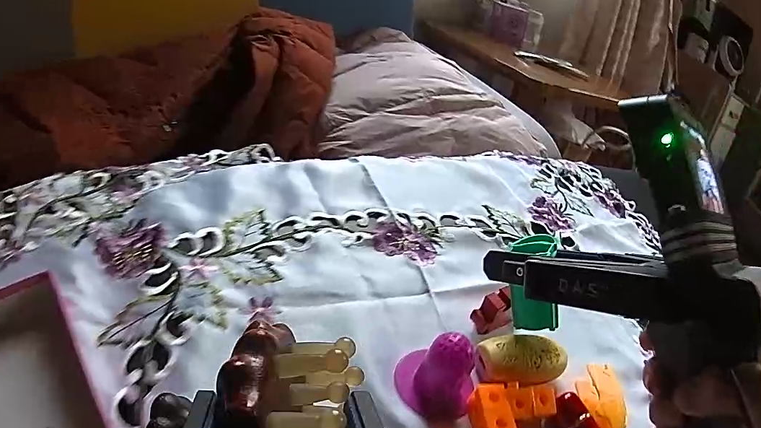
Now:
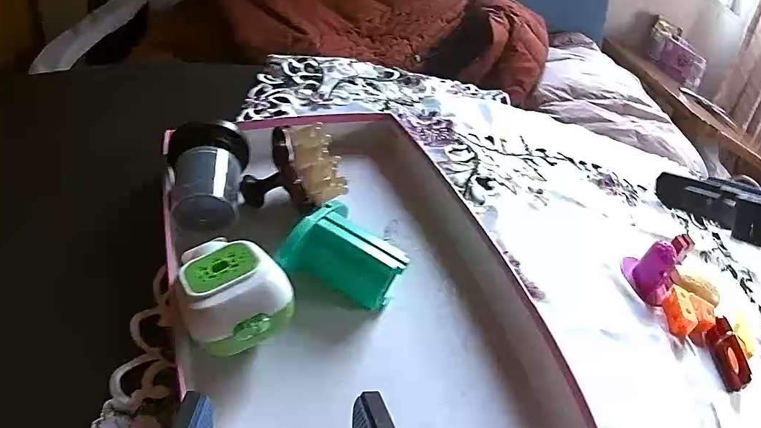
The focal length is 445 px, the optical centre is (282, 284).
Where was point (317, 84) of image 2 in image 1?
[11, 229]
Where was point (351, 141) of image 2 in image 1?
[14, 319]
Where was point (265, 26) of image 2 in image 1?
[14, 134]
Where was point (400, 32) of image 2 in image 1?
[154, 96]
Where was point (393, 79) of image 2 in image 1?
[101, 186]
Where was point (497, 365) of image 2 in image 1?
out of view
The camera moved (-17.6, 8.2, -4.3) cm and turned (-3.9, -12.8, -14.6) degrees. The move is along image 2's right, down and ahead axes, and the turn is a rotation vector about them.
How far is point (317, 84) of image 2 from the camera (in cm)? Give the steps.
In image 1: (11, 229)
Lens distortion: too large to triangulate
Estimated depth ≈ 42.6 cm
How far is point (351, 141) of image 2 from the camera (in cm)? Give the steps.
In image 1: (14, 319)
Lens distortion: too large to triangulate
Estimated depth ≈ 35.1 cm
